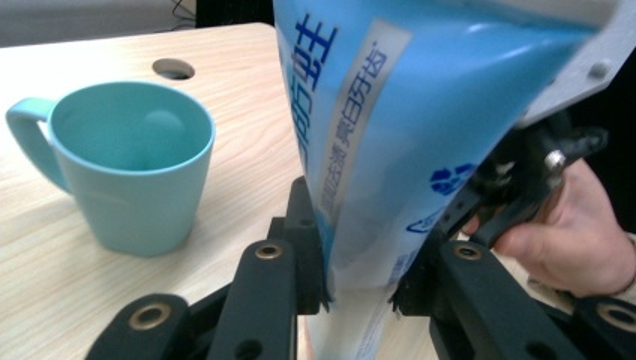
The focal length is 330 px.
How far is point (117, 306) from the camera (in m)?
0.214
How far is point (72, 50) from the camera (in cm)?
36.9
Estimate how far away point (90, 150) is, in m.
0.217
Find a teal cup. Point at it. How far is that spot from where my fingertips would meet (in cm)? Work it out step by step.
Where the fingertips would meet: at (346, 201), depth: about 11.4 cm
Teal cup: at (122, 153), depth: about 24.2 cm
Forward = object depth - fingertip depth = 24.2 - 11.4 = 12.8 cm
Right of the fingertips: about -15.6 cm
Down from the fingertips: about -2.7 cm
Straight-line distance = sqrt(forward^2 + right^2 + down^2) = sqrt(12.8^2 + (-15.6)^2 + (-2.7)^2) = 20.4 cm
